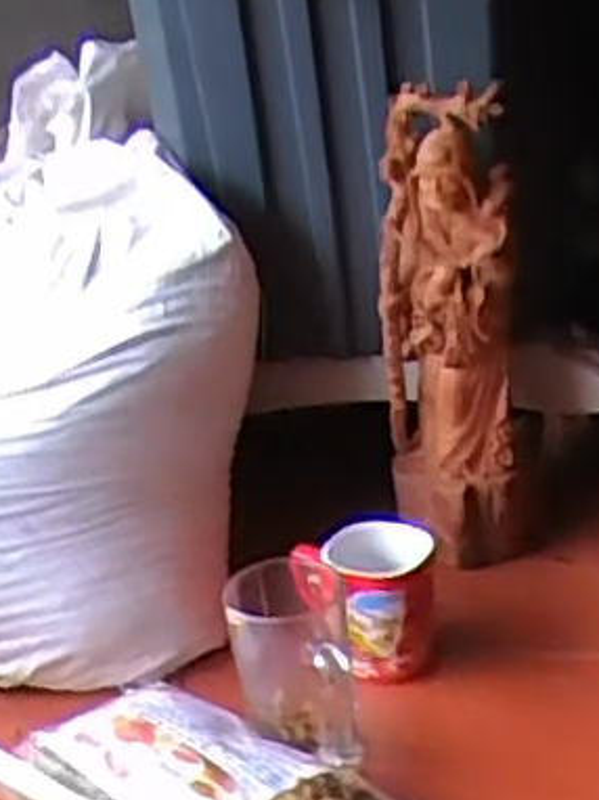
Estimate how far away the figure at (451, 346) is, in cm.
101.1
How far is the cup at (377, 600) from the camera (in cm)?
90.7
